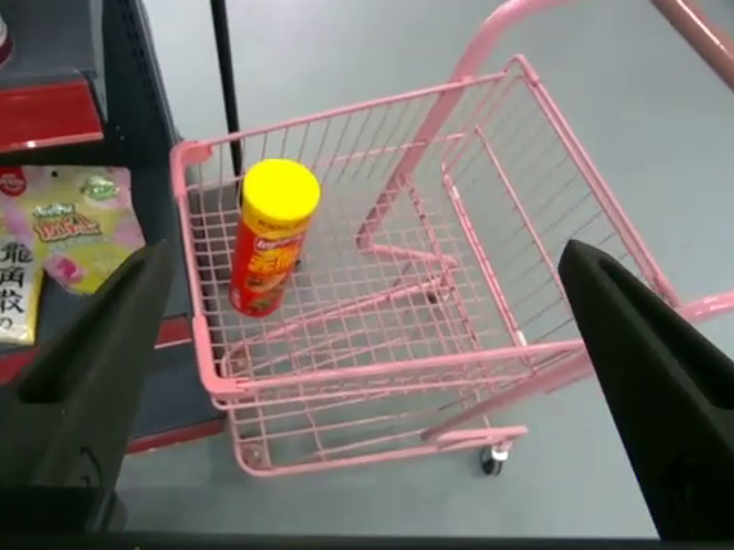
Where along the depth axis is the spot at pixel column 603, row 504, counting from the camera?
Roughly 1.178 metres from the viewpoint.
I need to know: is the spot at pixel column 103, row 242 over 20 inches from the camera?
yes
